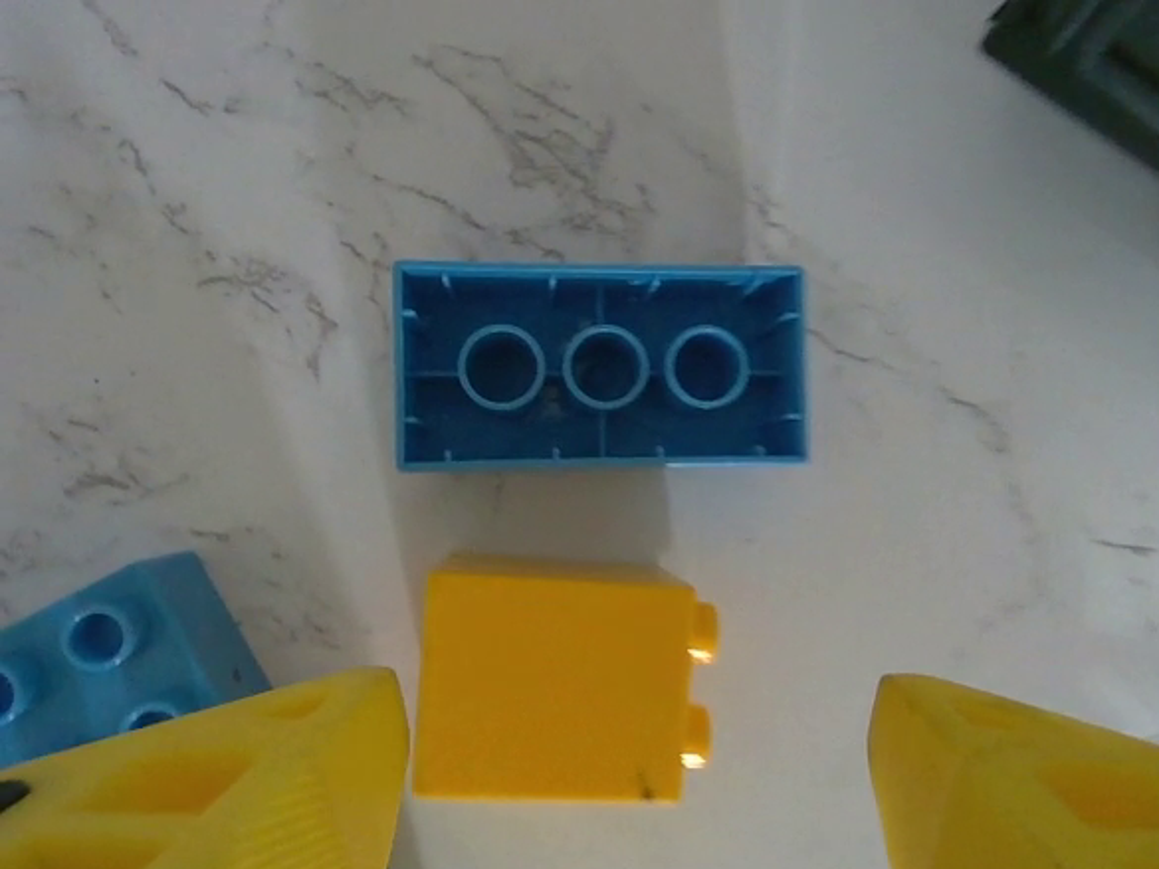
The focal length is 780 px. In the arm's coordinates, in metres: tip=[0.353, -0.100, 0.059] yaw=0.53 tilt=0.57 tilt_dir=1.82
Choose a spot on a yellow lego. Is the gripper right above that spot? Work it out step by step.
Yellow lego: at (557, 664)
Where the gripper would land: (620, 682)
Gap right in the image ~ -0.009 m
Gap up in the image ~ 0.003 m
Image right, in the arm's axes = (cos(yaw), sin(yaw)) = (cos(0.53), sin(0.53)) = (0.863, 0.506)
Image up, in the arm's axes = (-sin(yaw), cos(yaw)) = (-0.506, 0.863)
Move = gap right * image right + gap up * image up = -0.009 * (0.863, 0.506) + 0.003 * (-0.506, 0.863) = (-0.009, -0.002) m
New position = tip + move = (0.353, -0.100) + (-0.009, -0.002) = (0.344, -0.102) m
Length of the move = sqrt((-0.009)**2 + (-0.002)**2) = 0.009 m
Lined up (within 0.02 m)? 0.009 < 0.02, so yes
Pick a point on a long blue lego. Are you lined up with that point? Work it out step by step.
Long blue lego: at (529, 365)
Where the gripper would land: (620, 682)
Gap right in the image ~ -0.013 m
Gap up in the image ~ 0.048 m
Image right, in the arm's axes = (cos(yaw), sin(yaw)) = (cos(0.53), sin(0.53)) = (0.863, 0.506)
Image up, in the arm's axes = (-sin(yaw), cos(yaw)) = (-0.506, 0.863)
Move = gap right * image right + gap up * image up = -0.013 * (0.863, 0.506) + 0.048 * (-0.506, 0.863) = (-0.036, 0.035) m
New position = tip + move = (0.353, -0.100) + (-0.036, 0.035) = (0.317, -0.065) m
Length of the move = sqrt((-0.036)**2 + 0.035**2) = 0.050 m
Lined up (within 0.02 m)? 0.050 >= 0.02, so no
